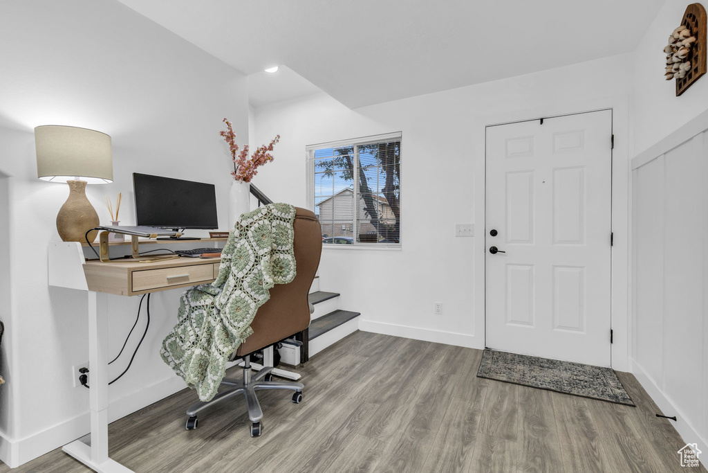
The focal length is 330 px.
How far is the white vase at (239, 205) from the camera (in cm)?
227.0
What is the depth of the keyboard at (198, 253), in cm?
171.0
